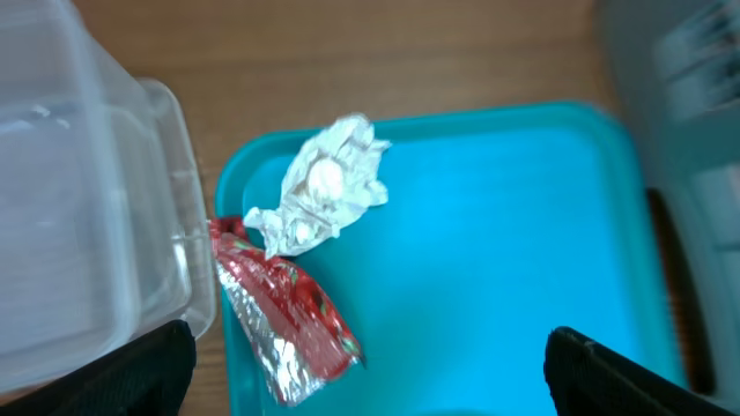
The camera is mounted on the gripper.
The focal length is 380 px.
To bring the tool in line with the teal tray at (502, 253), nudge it right.
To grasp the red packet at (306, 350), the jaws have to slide left.
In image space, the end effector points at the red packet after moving down.
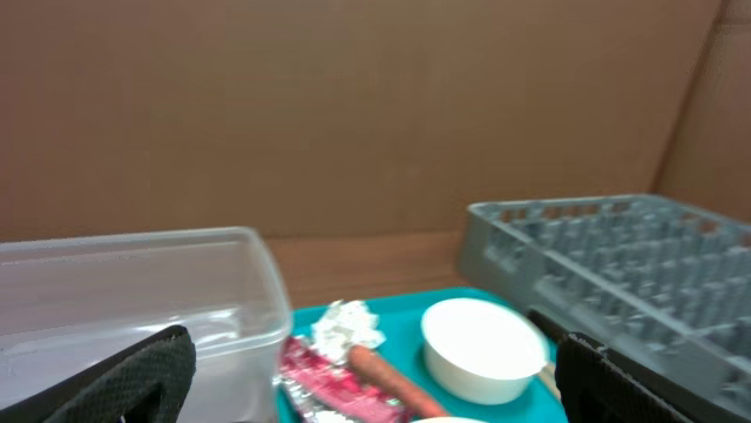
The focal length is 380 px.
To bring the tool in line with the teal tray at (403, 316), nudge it right.
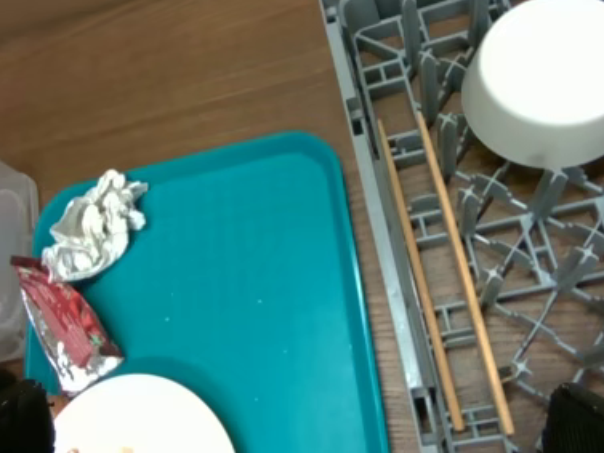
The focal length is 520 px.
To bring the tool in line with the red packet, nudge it left.
